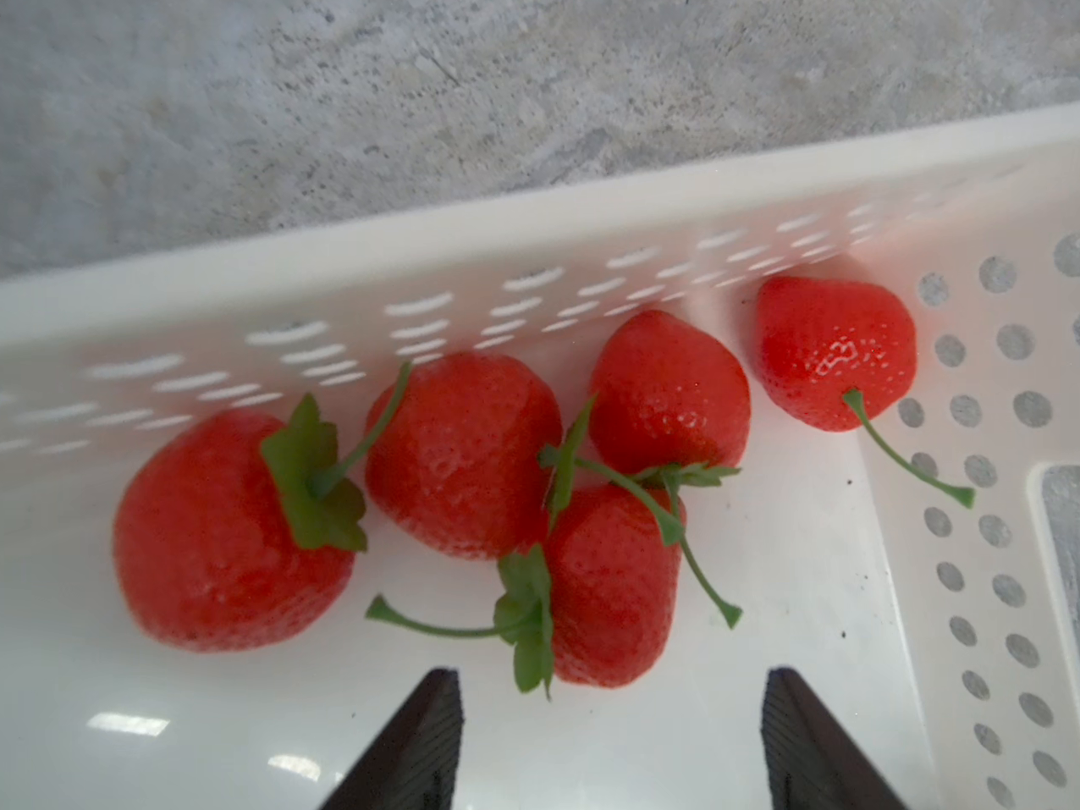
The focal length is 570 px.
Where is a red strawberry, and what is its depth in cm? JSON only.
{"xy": [669, 388], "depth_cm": 12.1}
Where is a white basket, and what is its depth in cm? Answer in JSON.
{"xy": [20, 737], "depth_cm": 10.9}
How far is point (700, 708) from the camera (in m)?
0.153
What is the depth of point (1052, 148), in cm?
9.7
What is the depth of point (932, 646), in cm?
16.7
